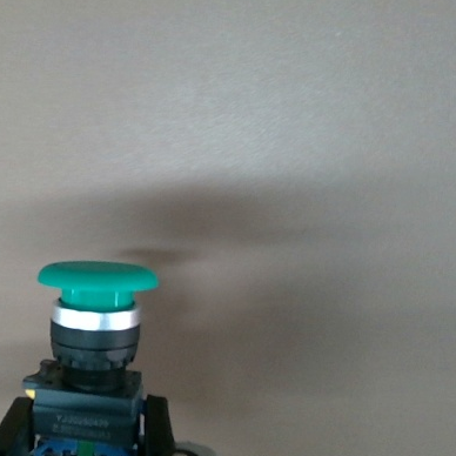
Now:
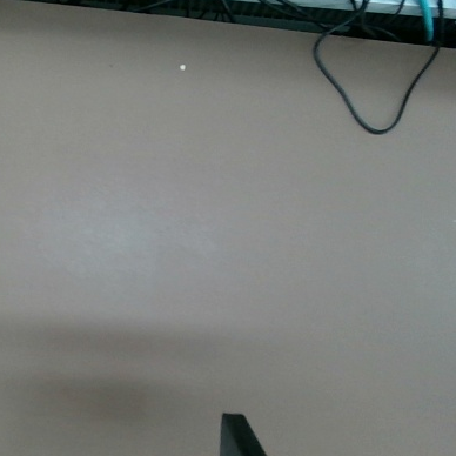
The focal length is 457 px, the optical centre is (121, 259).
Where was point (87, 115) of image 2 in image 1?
out of view
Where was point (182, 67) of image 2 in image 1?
out of view
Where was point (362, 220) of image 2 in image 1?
out of view
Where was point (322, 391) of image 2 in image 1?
out of view
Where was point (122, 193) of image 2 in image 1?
[235, 51]
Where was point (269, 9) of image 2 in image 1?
out of view
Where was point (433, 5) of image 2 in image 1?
out of view
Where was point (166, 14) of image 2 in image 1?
out of view
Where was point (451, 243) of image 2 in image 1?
out of view
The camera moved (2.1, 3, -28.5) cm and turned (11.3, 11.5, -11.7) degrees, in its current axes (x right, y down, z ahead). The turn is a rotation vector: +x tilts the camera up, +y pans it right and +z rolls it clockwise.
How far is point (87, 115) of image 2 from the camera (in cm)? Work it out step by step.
In image 1: out of view, so can't triangulate
Estimated depth ≈ 51.0 cm
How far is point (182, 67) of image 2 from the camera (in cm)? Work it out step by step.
In image 1: out of view, so can't triangulate
Estimated depth ≈ 51.2 cm
